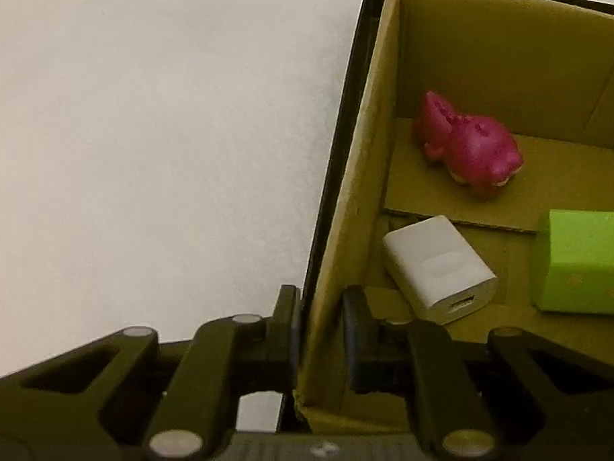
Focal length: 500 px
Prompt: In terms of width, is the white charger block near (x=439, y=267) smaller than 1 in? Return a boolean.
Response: false

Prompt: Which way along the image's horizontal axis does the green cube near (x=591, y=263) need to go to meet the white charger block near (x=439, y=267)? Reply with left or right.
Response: left

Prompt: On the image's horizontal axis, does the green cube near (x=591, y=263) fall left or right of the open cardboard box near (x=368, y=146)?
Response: right

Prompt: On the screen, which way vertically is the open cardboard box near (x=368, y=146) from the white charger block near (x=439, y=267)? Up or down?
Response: up

